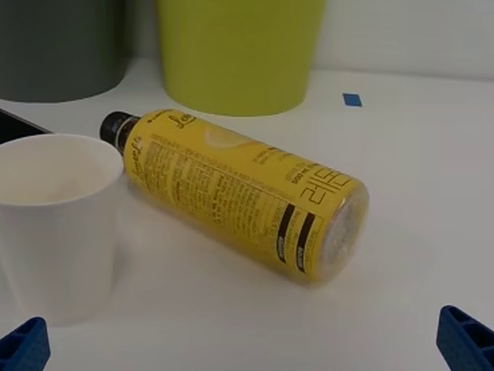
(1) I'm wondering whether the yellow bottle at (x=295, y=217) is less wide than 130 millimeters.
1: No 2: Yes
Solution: 2
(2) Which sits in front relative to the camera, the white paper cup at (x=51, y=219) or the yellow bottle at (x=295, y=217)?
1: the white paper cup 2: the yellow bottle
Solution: 1
